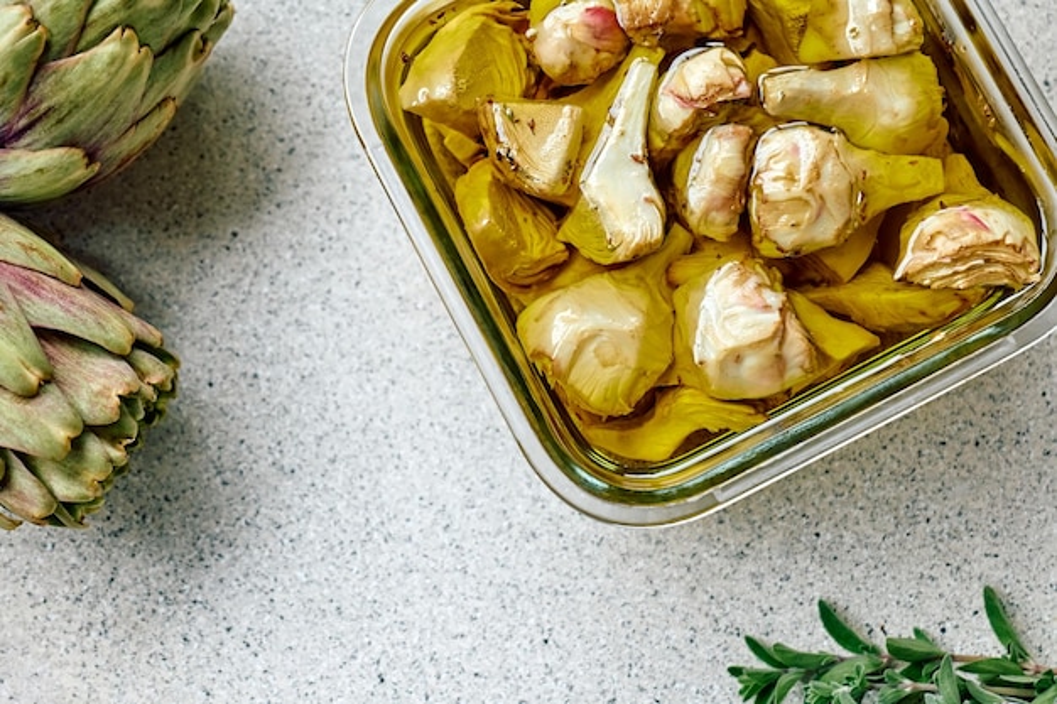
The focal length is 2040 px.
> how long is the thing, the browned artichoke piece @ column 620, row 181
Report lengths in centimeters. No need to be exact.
5 cm
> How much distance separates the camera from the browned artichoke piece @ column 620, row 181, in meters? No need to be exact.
0.51 m
